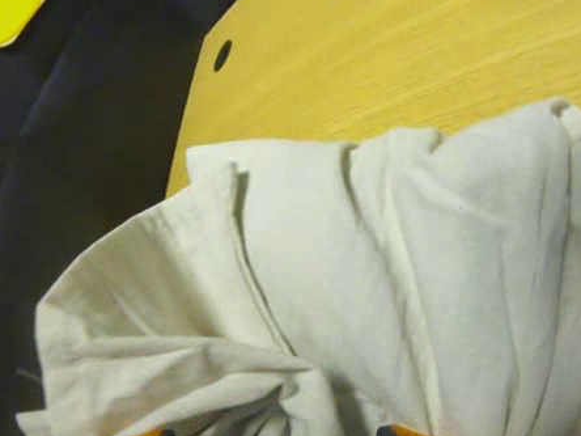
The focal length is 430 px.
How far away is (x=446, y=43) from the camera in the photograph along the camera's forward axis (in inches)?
8.61

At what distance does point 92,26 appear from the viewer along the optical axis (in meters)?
0.570

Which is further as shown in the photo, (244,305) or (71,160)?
(71,160)

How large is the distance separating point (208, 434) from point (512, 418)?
0.110 m

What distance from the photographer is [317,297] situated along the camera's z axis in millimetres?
159

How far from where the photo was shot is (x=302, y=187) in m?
0.180

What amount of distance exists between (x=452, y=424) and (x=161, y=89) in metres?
0.687

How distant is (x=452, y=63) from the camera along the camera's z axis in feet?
0.693

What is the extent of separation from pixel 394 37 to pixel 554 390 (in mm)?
260

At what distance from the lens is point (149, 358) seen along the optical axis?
5.43 inches

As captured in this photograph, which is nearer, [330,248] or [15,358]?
[330,248]

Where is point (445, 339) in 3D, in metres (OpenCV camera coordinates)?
(0.050, 0.043, 0.122)

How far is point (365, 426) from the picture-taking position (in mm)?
139

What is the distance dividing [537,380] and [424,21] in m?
0.246

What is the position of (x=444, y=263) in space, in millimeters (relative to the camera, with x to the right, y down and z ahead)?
(50, 16, 129)

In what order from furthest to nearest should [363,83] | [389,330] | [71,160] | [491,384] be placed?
1. [71,160]
2. [363,83]
3. [389,330]
4. [491,384]

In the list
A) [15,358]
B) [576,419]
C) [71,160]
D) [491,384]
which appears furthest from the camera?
[71,160]

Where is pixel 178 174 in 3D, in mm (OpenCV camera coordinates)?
(-166, -75, 607)

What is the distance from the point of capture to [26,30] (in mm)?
488

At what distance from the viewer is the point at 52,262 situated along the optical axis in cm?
49.1

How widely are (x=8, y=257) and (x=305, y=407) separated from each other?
0.479 meters

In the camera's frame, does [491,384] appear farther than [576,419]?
Yes

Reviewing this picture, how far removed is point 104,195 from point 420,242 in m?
0.528
